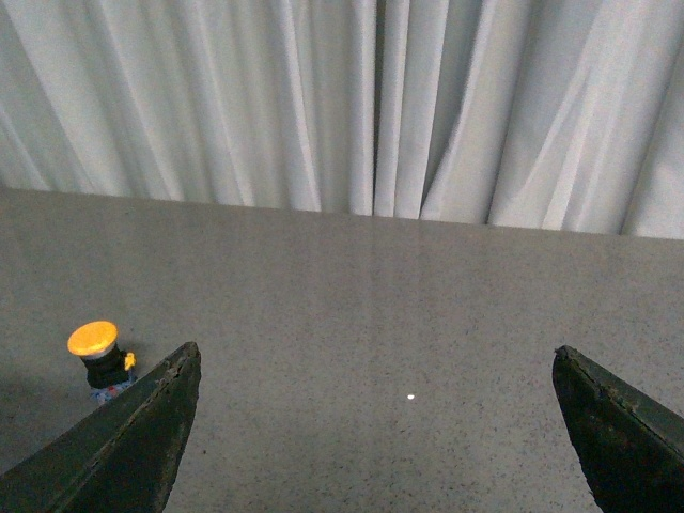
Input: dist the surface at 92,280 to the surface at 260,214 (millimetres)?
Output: 260 mm
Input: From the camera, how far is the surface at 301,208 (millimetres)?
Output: 703 mm
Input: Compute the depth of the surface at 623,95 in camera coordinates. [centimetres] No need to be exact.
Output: 51 cm
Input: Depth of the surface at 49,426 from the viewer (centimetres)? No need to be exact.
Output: 35 cm
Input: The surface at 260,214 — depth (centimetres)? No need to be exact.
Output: 69 cm
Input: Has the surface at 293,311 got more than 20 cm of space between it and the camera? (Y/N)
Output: Y
